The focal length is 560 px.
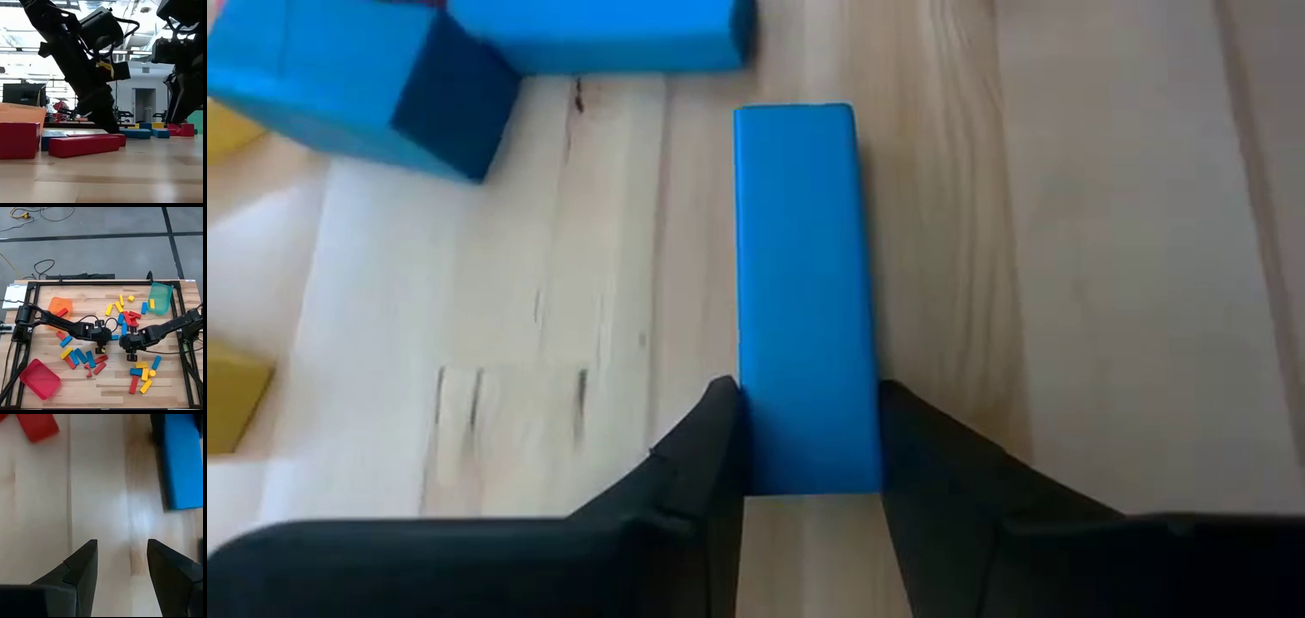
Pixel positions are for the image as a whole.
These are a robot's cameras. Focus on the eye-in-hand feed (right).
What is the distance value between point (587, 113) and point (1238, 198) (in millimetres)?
137

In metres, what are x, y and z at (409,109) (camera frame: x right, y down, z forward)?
(-0.073, -0.042, 0.113)

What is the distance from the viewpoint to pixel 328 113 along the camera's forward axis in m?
0.113

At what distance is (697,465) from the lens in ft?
0.230

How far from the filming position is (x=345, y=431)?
0.127 meters

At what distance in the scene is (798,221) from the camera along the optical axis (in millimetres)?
101

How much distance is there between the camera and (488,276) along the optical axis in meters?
0.128

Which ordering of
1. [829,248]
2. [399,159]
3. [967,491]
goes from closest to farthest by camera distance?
[967,491]
[829,248]
[399,159]

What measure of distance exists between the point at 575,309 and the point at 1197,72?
137mm

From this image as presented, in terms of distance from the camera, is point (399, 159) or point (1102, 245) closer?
point (1102, 245)

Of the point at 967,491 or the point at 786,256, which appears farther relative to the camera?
the point at 786,256

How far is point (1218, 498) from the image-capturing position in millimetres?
96

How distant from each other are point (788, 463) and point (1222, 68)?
116 mm

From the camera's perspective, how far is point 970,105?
11.7cm

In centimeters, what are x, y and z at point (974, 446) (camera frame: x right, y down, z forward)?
(3.0, 1.8, 7.7)

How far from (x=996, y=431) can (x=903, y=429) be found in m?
0.031

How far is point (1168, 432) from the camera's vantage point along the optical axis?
99mm
